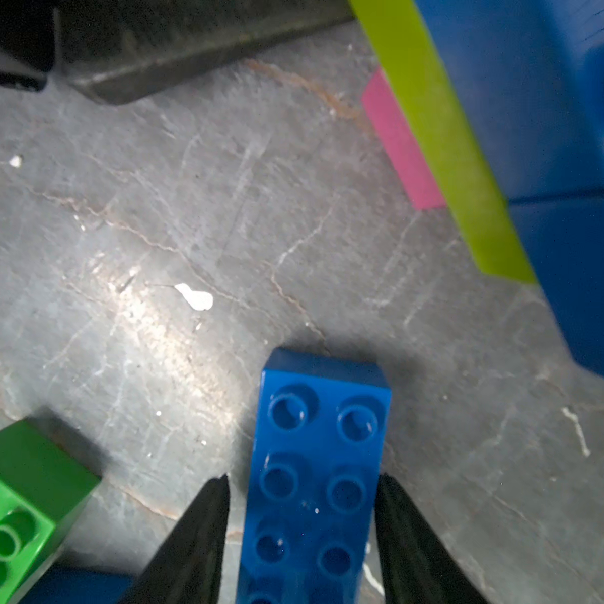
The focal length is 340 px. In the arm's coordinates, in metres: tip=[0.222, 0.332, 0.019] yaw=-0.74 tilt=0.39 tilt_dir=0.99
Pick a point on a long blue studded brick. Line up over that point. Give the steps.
Long blue studded brick: at (323, 419)
Where the gripper would land: (305, 494)
Error right in the picture ≈ 0.005 m
Error up in the picture ≈ 0.026 m
Picture right, in the arm's axes = (cos(yaw), sin(yaw)) = (cos(-0.74), sin(-0.74)) = (0.738, -0.674)
Picture up, in the arm's axes = (-sin(yaw), cos(yaw)) = (0.674, 0.738)
Move = error right · picture right + error up · picture up = 0.005 · (0.738, -0.674) + 0.026 · (0.674, 0.738) = (0.021, 0.016) m
Target = tip + move = (0.222, 0.332) + (0.021, 0.016) = (0.243, 0.348) m
Length of the move = √(0.021² + 0.016²) = 0.026 m
Lined up before moving (within 0.02 m)? 0.026 ≥ 0.02, so no
